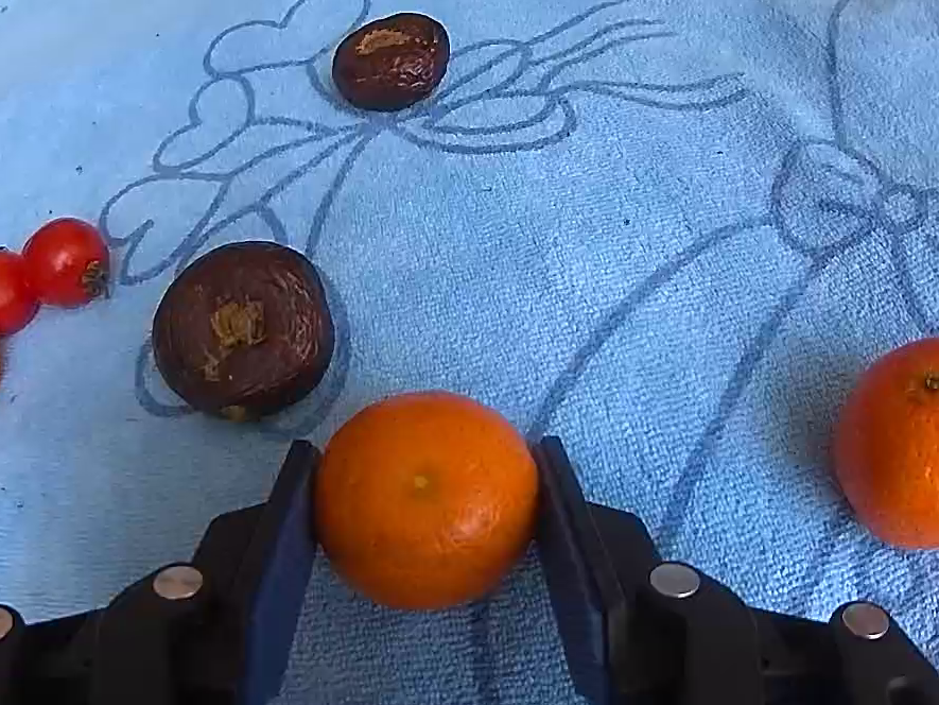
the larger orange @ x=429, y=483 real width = 37 mm
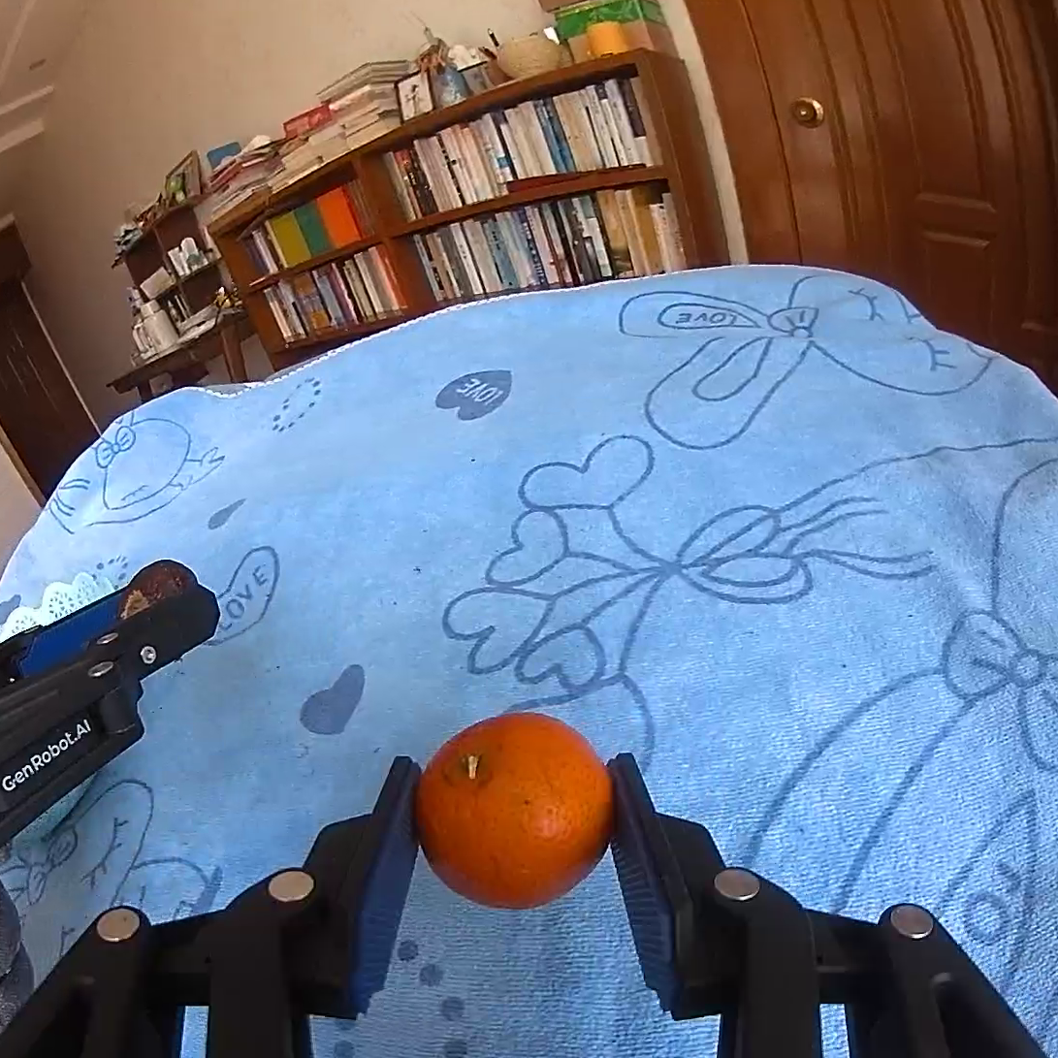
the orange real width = 35 mm
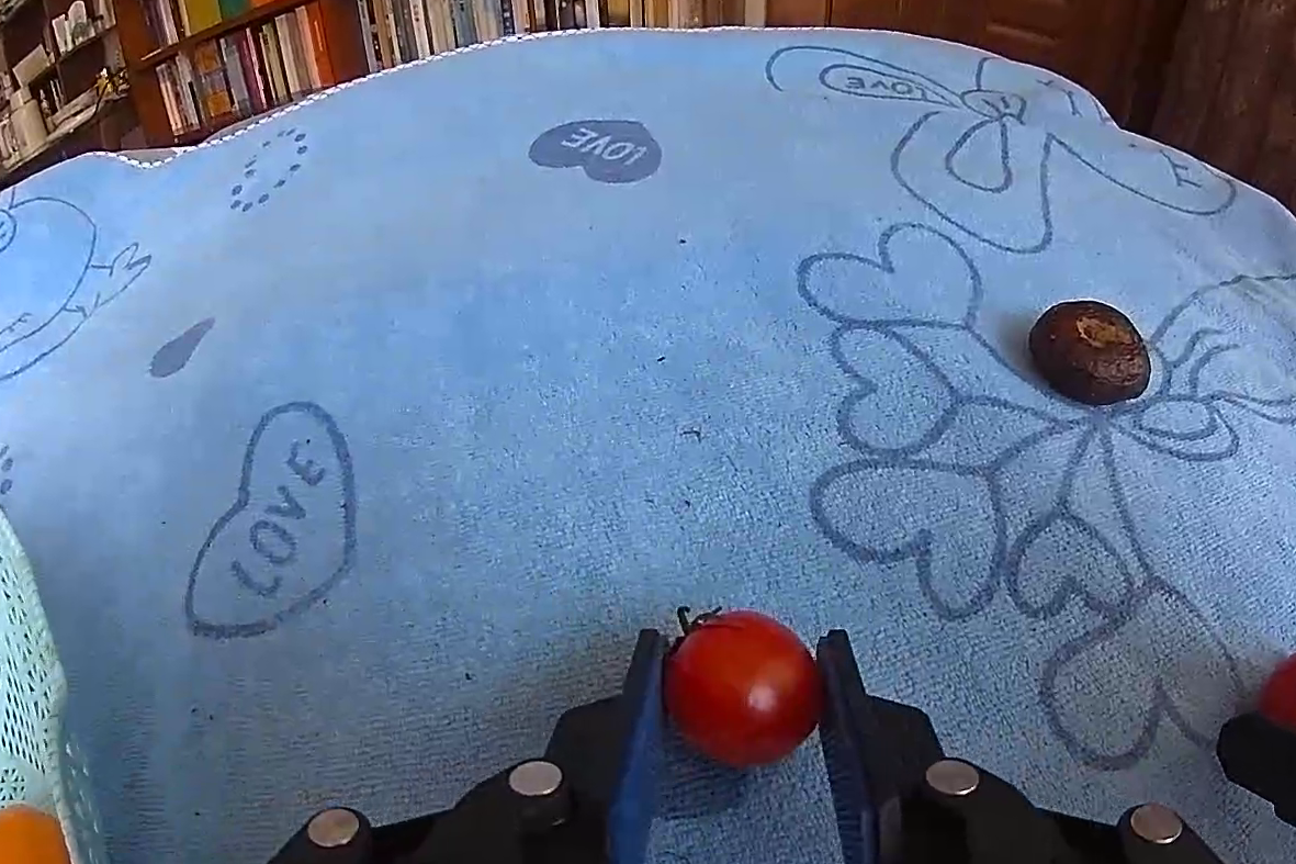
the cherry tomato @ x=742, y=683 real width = 27 mm
